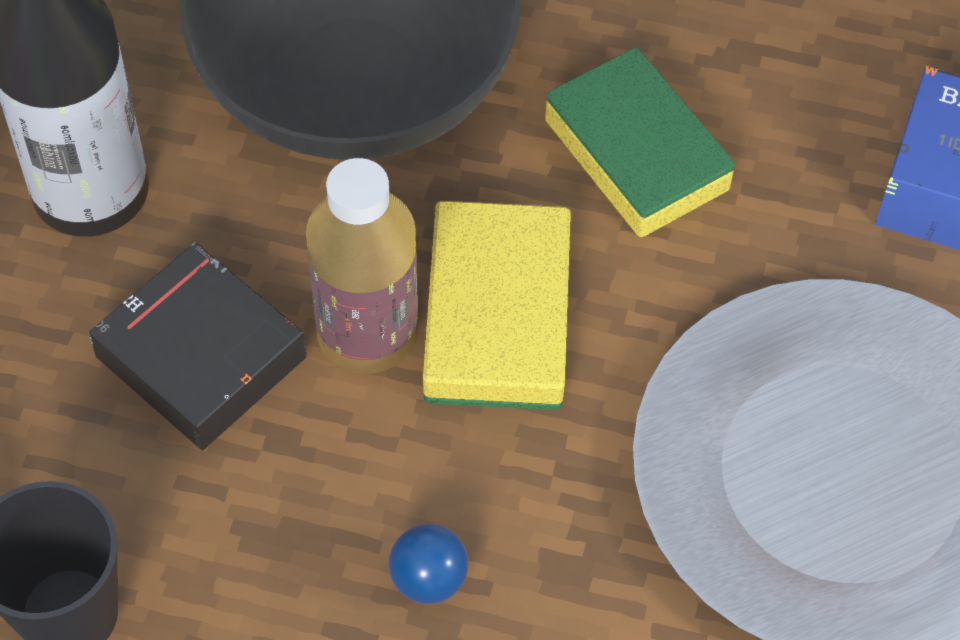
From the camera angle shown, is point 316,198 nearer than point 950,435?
No

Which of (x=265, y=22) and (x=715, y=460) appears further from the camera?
(x=265, y=22)

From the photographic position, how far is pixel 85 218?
1121 mm

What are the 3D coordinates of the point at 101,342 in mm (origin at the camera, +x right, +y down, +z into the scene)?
(-198, 12, 1071)

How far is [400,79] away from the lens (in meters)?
1.19

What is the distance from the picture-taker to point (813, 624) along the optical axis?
101.4 centimetres

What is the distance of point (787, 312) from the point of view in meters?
1.10

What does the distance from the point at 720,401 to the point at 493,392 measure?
0.396 feet

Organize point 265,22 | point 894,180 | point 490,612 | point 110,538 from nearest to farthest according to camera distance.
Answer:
point 110,538 → point 490,612 → point 894,180 → point 265,22

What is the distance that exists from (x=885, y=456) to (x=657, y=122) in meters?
0.23

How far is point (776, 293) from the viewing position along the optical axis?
3.635ft

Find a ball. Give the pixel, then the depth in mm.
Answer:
[428,563], 1000 mm

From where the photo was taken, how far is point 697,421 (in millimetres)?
1073

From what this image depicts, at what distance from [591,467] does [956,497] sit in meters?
0.19

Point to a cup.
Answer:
[57,563]

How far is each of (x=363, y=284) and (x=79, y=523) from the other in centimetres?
18.1

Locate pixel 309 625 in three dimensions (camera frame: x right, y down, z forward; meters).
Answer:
(-0.085, 0.153, 1.023)

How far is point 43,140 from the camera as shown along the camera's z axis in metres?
1.06

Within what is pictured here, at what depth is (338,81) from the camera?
118.9 centimetres
